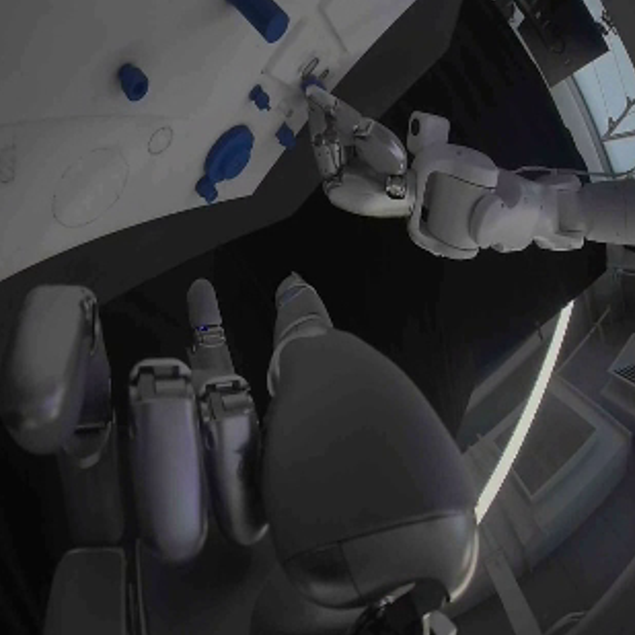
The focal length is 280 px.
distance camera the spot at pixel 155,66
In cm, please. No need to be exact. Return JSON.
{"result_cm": 11}

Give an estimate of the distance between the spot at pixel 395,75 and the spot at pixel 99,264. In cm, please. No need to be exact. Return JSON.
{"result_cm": 57}

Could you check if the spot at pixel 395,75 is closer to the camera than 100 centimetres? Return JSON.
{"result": true}

